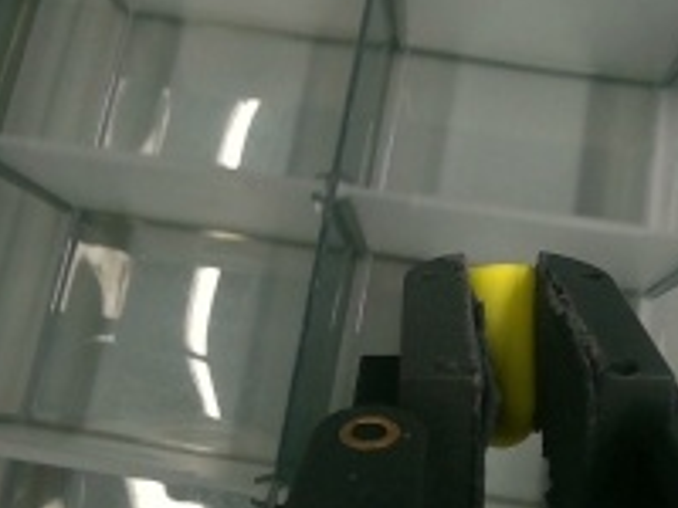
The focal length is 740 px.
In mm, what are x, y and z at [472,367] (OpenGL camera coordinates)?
(14, -12, -75)

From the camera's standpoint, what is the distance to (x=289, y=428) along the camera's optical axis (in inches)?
4.18

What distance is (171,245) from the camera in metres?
0.165

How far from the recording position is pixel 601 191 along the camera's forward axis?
15.7cm

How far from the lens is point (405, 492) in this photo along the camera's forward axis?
0.061 meters

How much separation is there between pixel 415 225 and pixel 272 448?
2.24 inches

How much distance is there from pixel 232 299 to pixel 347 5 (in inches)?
2.63

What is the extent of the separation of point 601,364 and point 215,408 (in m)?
0.102

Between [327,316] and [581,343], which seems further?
[327,316]

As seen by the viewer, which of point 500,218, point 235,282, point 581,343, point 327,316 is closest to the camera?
point 581,343

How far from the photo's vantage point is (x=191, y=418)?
0.157 m

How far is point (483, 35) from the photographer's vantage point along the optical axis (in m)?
0.156

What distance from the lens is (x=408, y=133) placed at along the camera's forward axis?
16.4 centimetres

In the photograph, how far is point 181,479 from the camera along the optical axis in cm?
12.0

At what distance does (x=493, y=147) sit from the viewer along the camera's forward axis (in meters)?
0.162

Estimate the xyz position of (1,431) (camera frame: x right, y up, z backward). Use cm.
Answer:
(-5.9, -3.1, -13.7)

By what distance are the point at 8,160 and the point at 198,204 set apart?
33mm

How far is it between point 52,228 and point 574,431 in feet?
0.421

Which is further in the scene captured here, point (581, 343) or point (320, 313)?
point (320, 313)

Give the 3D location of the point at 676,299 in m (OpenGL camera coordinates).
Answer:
(0.073, -0.010, -0.150)

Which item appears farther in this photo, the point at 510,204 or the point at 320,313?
the point at 510,204

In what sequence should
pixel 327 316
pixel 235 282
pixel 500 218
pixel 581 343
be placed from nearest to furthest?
pixel 581 343
pixel 500 218
pixel 327 316
pixel 235 282
